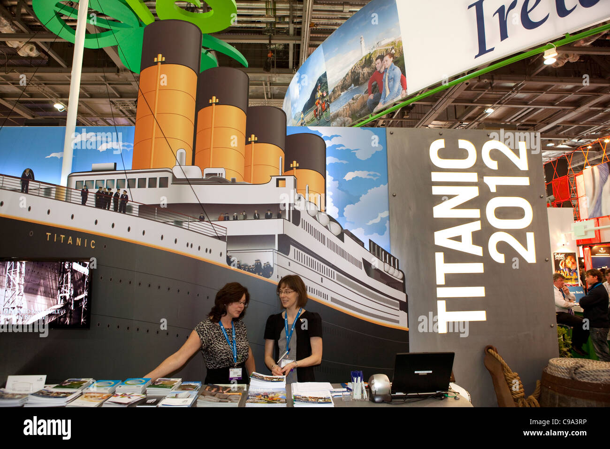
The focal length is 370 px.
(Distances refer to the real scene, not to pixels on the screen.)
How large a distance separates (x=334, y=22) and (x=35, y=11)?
4.46 meters

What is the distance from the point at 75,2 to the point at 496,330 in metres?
5.71

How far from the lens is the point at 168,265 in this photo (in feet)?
11.5

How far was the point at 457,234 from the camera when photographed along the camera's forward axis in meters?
4.08

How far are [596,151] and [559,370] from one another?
12.3 m

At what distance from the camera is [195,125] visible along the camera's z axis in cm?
414

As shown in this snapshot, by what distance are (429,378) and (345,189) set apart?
2.22 metres

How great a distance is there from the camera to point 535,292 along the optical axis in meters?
4.11

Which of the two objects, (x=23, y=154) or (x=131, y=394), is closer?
(x=131, y=394)

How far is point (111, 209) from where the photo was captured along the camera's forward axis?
3.53 metres

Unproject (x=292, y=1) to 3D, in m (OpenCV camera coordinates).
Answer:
(-0.21, -3.66, 6.11)

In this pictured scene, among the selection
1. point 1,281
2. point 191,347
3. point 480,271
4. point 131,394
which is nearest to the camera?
point 131,394

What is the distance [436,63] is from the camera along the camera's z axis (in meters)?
3.72

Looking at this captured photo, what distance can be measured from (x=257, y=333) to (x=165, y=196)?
1606 millimetres

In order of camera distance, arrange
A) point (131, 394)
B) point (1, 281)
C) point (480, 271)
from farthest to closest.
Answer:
point (480, 271), point (1, 281), point (131, 394)

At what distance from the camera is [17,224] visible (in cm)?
332

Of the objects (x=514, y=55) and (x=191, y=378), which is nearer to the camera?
(x=191, y=378)

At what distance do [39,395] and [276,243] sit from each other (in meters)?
2.13

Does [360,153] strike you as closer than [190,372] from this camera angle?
No

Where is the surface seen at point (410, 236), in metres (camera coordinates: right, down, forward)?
(1.15, 0.13, 4.05)

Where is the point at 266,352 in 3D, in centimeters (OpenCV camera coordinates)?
(-31, 104, 303)

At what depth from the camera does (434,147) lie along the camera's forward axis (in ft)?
13.8

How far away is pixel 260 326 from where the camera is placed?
3.63 meters
